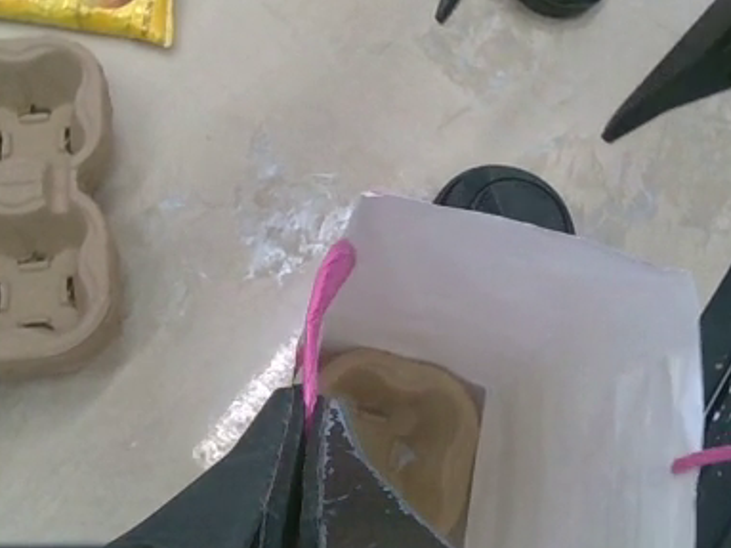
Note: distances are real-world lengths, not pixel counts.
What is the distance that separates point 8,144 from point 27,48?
63mm

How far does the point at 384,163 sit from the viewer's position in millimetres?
553

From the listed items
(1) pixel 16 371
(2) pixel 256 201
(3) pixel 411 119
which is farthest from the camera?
(3) pixel 411 119

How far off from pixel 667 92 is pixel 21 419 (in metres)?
0.403

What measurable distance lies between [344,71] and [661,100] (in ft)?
1.057

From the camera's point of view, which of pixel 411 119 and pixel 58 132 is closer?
pixel 58 132

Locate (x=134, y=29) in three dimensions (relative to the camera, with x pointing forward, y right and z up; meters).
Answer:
(0.548, -0.171, 0.181)

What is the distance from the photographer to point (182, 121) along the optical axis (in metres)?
0.543

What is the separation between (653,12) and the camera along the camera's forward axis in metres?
0.640

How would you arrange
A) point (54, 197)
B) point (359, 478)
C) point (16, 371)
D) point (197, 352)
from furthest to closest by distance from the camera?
point (197, 352)
point (54, 197)
point (16, 371)
point (359, 478)

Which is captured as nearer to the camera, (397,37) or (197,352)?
(197,352)

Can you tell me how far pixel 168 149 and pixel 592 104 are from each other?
1.089ft

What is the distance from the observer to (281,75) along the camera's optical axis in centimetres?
56.8

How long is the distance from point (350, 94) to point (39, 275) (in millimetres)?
262

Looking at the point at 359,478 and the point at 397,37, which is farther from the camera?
the point at 397,37

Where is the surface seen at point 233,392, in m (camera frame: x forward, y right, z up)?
(0.479, -0.085, -0.077)

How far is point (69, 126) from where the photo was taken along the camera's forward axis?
49.2 cm

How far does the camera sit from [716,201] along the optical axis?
581mm

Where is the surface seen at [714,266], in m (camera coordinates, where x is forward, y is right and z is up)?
(0.561, 0.262, 0.006)

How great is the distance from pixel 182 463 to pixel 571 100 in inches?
15.81

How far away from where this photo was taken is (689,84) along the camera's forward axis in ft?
0.927

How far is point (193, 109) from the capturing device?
0.548 m

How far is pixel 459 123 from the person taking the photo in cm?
57.4
